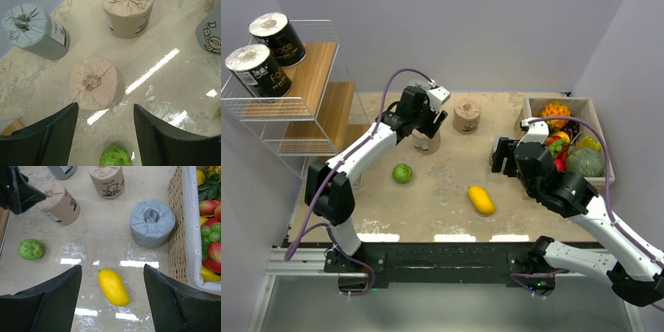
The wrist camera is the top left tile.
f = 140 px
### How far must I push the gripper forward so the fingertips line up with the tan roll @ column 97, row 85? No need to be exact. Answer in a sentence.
The approach-axis offset between the TCP and the tan roll @ column 97, row 85 is 3 inches.

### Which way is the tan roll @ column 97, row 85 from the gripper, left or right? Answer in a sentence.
In this image, the tan roll @ column 97, row 85 sits on the gripper's left.

